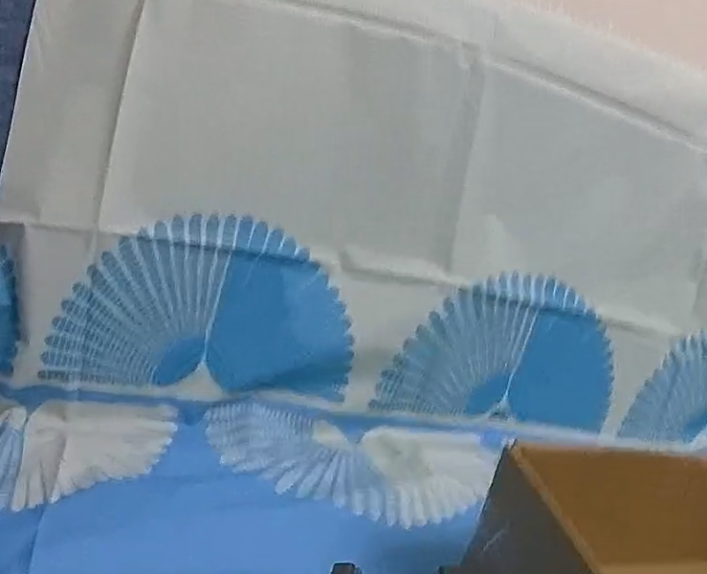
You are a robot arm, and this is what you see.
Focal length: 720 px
Operator: Does the gap between the lens and pixel (575, 196) exceed 30 centimeters? True or false?
Robot: true
Operator: Tell me the distance from the viewpoint to pixel (515, 198). Roughly is fine.
Robot: 68 centimeters
Operator: Would you say pixel (226, 143) sits under 95 centimeters away from the camera? True or false?
Robot: true
Operator: From the camera's point of view, which is nearer: pixel (540, 503) or pixel (140, 142)?
Robot: pixel (540, 503)
Operator: Pick the nearer of pixel (267, 24) and pixel (68, 537).
Robot: pixel (68, 537)
Operator: So how far is pixel (267, 24) from pixel (540, 503)? Roughly is fine.
Robot: 45 centimeters
